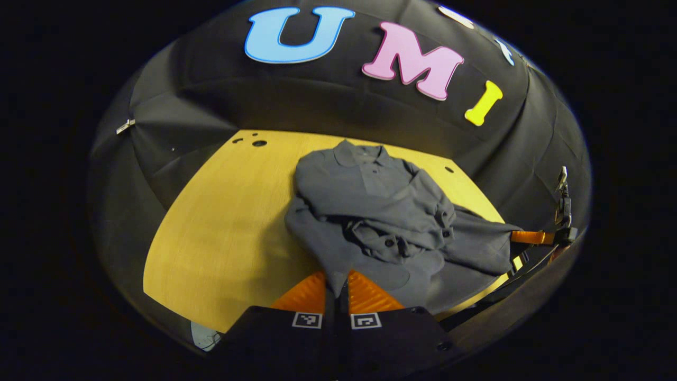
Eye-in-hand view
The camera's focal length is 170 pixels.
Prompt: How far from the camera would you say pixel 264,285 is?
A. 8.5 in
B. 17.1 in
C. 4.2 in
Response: A. 8.5 in

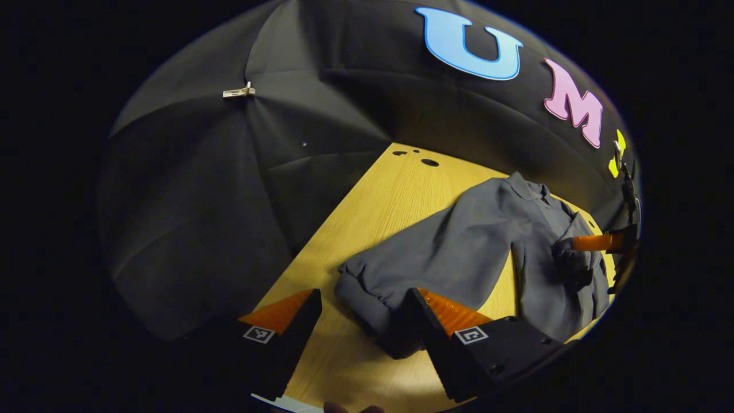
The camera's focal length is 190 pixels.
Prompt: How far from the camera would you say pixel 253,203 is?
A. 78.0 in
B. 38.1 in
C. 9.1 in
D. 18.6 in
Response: D. 18.6 in

